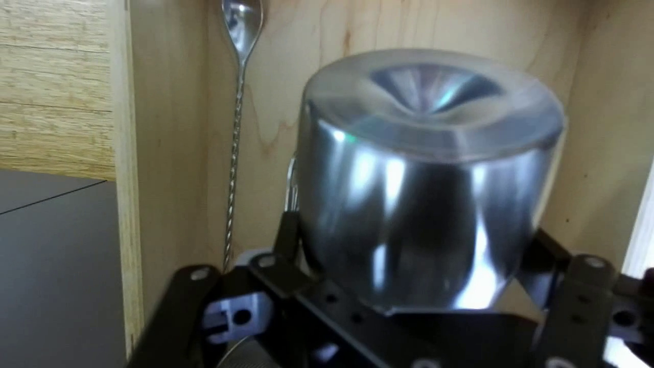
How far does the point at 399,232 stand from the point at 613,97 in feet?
0.524

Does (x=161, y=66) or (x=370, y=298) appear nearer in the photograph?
(x=370, y=298)

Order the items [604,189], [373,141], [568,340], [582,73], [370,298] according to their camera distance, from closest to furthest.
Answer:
1. [568,340]
2. [373,141]
3. [370,298]
4. [604,189]
5. [582,73]

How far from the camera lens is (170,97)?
0.216 meters

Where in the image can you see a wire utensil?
(291, 186)

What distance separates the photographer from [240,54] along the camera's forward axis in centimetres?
25.3

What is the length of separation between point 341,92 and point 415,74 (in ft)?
0.106

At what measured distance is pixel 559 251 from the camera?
0.126 meters

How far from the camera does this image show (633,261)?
17.3 cm

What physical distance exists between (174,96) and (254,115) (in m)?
0.059

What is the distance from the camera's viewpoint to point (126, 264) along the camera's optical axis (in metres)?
0.206

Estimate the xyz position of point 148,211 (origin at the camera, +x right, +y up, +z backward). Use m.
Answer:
(-0.101, -0.015, -0.209)

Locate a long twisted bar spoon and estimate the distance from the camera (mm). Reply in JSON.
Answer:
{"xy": [235, 148], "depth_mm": 271}

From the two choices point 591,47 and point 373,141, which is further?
point 591,47

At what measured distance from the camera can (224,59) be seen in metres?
0.257

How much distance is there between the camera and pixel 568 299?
92mm

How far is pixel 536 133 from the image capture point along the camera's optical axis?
0.356 feet

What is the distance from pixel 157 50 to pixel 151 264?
4.73 inches

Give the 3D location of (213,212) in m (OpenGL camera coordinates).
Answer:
(-0.088, -0.021, -0.284)
